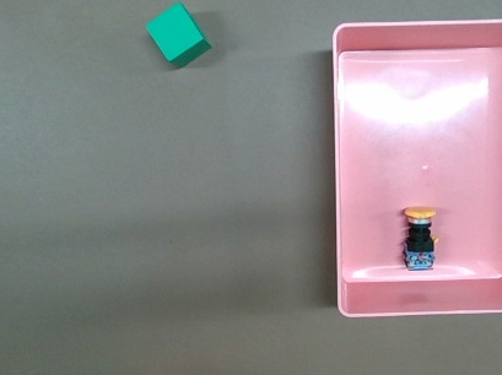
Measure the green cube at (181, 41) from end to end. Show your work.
Real size ≈ 6.0 cm
Edge pixels: (163, 13), (193, 59)
Size in pixels = √((193 - 163)² + (59 - 13)²) = 55 px
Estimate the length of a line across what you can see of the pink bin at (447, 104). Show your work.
Real size ≈ 32.5 cm
Edge pixels: (448, 22), (452, 312)
Size in pixels = √((452 - 448)² + (312 - 22)²) = 290 px
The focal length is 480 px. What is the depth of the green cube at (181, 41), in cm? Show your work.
Depth = focal length × real size / size in pixels = 480 × 6.0 / 55 = 52.4 cm
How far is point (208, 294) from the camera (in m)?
0.65
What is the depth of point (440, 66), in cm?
59.2
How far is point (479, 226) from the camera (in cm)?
62.9
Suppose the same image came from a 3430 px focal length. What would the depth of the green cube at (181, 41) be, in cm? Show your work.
Depth = focal length × real size / size in pixels = 3430 × 6.0 / 55 = 374.2 cm
